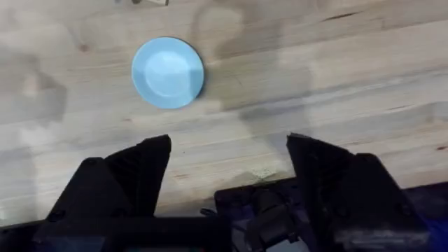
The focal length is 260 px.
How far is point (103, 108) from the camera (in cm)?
43.3
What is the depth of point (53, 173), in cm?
46.7
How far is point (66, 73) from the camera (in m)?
0.412
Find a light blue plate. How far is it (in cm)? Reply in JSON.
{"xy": [166, 63], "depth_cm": 41.1}
